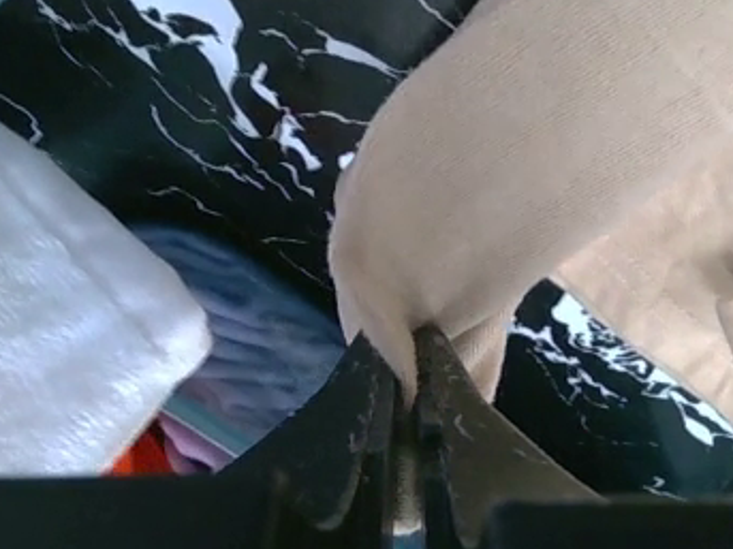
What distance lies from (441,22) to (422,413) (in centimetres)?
11.9

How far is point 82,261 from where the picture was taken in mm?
208

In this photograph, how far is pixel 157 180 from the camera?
0.28 m

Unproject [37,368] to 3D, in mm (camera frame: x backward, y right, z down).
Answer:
(-197, -75, 21)

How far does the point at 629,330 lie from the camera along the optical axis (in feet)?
0.78

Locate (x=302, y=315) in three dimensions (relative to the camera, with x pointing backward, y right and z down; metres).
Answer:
(-0.272, -0.020, 0.013)

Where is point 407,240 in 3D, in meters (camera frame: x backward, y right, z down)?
(-0.140, 0.007, -0.006)

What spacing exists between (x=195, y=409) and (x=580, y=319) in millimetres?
118

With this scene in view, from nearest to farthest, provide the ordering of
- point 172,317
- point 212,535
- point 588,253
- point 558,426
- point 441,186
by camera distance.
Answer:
point 212,535 → point 441,186 → point 172,317 → point 588,253 → point 558,426

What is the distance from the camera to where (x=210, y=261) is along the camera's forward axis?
0.27m

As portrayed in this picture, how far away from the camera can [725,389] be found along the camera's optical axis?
242 millimetres

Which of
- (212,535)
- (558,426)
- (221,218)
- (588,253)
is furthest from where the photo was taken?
(558,426)

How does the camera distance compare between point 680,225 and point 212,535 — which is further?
point 680,225

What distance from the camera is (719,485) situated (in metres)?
0.29

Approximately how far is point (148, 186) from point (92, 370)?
96mm

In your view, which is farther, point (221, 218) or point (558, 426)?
point (558, 426)

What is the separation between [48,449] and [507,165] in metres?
0.12

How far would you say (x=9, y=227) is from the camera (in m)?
0.21

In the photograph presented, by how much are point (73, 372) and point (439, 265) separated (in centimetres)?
9.9

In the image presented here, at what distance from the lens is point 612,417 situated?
28.4 cm

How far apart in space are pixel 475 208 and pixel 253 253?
0.15m

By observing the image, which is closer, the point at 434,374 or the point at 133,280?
the point at 434,374

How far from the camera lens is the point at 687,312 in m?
0.23
